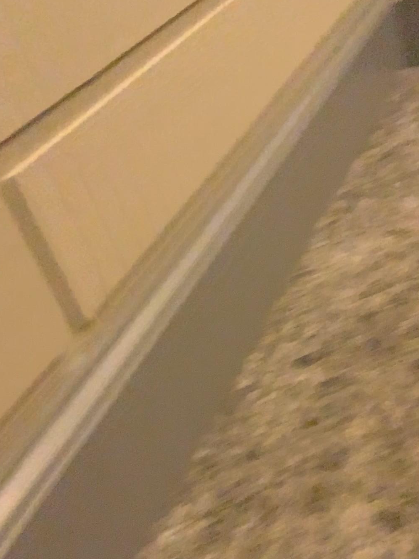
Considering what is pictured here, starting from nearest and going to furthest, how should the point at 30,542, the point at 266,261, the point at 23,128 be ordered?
the point at 30,542 < the point at 23,128 < the point at 266,261

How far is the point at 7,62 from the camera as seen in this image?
0.92 m

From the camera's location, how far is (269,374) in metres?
1.36

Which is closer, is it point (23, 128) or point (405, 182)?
point (23, 128)

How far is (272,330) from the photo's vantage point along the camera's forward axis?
1.47 metres

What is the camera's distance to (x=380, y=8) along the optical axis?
231cm

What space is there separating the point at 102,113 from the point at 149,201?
7.0 inches

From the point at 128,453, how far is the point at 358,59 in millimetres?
1526

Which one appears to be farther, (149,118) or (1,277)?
(149,118)

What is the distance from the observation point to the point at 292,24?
67.4 inches

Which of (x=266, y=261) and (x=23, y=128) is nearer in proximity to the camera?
(x=23, y=128)

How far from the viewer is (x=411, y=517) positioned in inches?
39.4

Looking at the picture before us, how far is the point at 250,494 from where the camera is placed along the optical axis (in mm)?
1128

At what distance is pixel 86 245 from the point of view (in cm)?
103

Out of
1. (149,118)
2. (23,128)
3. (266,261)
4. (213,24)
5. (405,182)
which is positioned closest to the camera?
(23,128)

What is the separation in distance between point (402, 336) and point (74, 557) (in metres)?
0.76

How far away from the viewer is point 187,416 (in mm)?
1203

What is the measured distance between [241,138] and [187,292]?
17.6 inches

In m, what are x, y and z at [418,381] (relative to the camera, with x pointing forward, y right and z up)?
(1.23, 0.39, -0.19)

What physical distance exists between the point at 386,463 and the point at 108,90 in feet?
2.48

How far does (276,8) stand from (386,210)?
576 mm

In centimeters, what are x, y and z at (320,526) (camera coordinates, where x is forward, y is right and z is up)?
(103, 17, -39)

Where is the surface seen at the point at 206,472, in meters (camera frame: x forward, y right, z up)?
(1.20, 0.00, -0.35)
